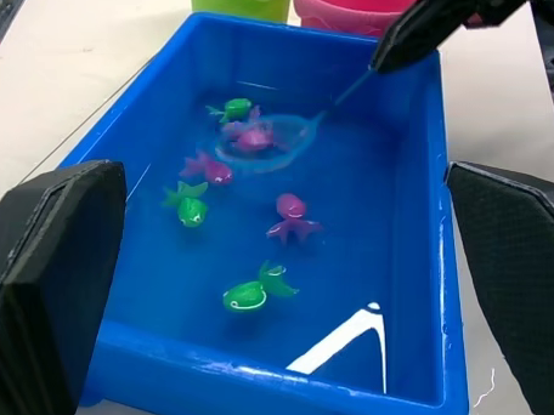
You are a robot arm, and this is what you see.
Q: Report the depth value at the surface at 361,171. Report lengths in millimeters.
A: 332 millimeters
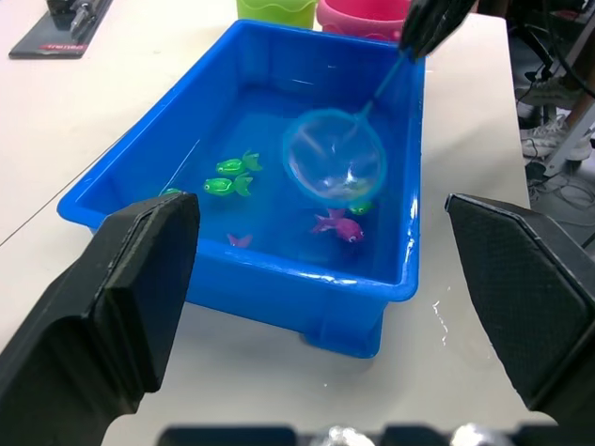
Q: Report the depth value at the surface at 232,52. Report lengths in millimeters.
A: 335 millimeters
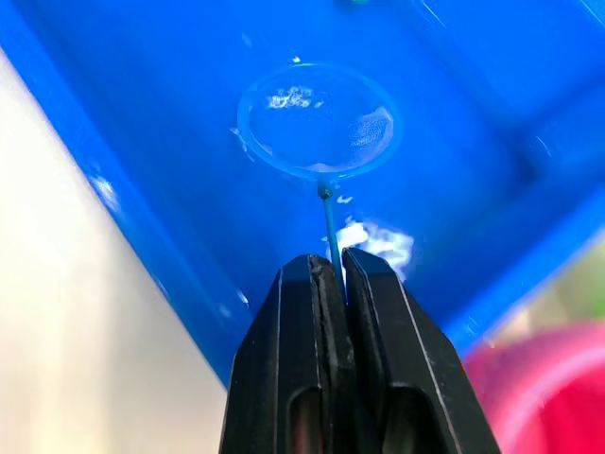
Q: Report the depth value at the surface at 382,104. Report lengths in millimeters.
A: 188 millimeters
